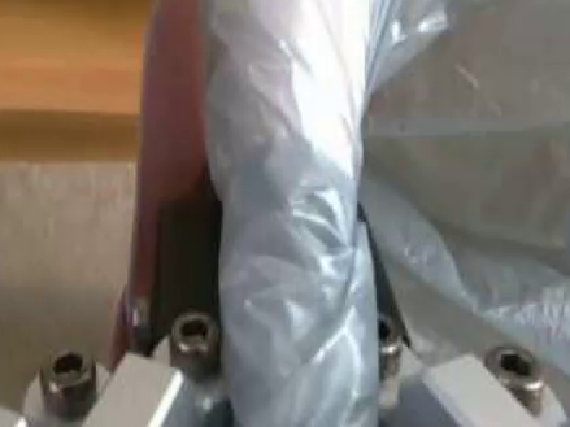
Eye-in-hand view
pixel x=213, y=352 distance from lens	10.0cm
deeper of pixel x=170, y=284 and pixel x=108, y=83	Pixel x=108, y=83
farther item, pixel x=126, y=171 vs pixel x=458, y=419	Pixel x=126, y=171
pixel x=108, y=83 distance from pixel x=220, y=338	38.9cm
